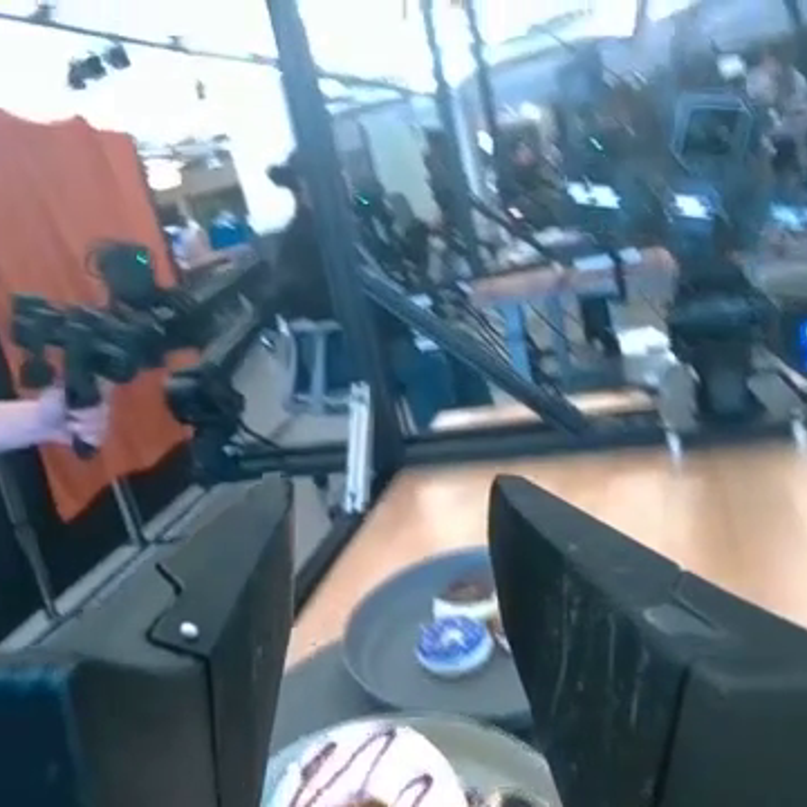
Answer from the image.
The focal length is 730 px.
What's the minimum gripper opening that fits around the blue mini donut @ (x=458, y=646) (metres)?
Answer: That'd be about 0.048 m.
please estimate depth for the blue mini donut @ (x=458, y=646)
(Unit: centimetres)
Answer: Estimated at 47.3 cm.
